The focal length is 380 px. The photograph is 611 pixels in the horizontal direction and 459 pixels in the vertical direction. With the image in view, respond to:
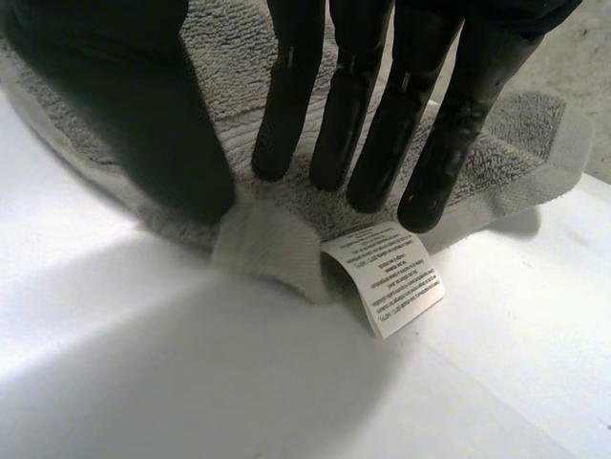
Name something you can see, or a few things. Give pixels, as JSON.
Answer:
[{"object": "white care label", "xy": [391, 277]}]

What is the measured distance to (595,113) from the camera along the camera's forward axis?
50.2 cm

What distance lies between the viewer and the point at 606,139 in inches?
19.75

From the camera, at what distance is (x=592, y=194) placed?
45.2cm
